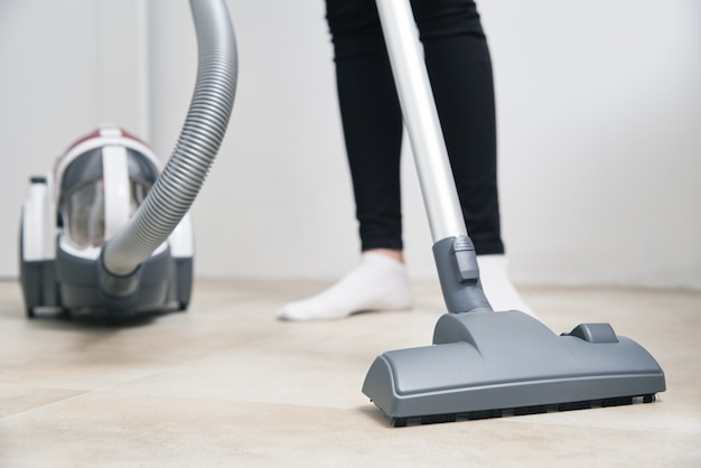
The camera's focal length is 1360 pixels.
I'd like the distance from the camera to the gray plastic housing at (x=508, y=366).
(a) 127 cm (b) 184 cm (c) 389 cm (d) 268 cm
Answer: (a)
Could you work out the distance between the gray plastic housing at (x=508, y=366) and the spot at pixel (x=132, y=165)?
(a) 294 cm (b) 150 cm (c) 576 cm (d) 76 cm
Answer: (d)
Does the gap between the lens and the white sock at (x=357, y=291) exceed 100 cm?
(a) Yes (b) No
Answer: (a)
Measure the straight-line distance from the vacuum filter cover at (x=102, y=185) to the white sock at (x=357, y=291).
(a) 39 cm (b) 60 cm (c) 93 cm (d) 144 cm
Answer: (a)
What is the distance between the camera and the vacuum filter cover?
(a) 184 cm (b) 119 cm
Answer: (a)
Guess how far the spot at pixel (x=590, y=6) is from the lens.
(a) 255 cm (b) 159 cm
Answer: (a)
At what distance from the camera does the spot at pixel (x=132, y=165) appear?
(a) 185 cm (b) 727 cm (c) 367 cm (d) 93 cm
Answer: (a)
